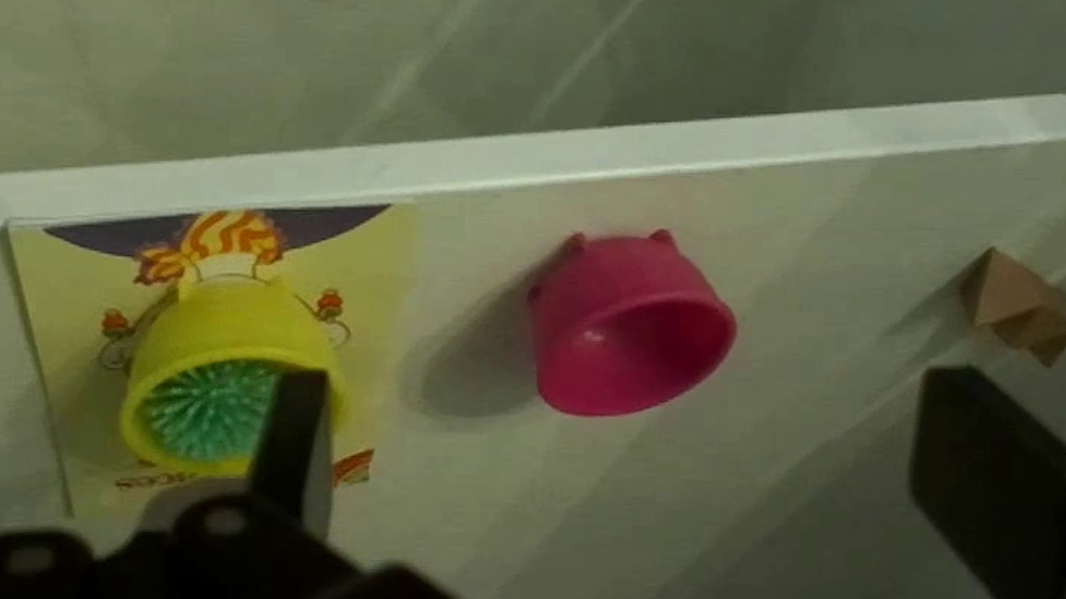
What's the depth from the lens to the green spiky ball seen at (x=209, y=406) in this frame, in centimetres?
28.3 centimetres
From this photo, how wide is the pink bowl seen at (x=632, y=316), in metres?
0.057 metres
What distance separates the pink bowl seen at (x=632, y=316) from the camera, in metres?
0.322 metres
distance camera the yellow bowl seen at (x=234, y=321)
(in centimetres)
27.6 centimetres
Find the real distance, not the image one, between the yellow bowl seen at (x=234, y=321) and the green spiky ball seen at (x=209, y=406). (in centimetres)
2.5 centimetres
